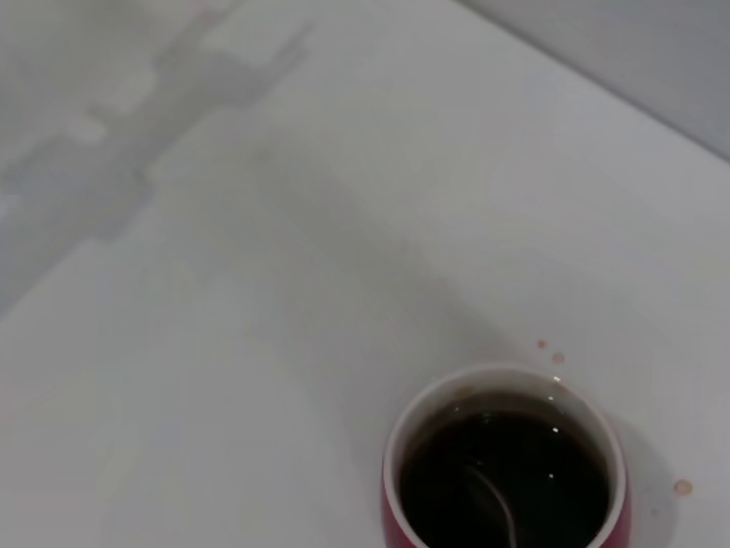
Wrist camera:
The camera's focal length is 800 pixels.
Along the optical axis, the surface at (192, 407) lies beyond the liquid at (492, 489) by 6.8cm.
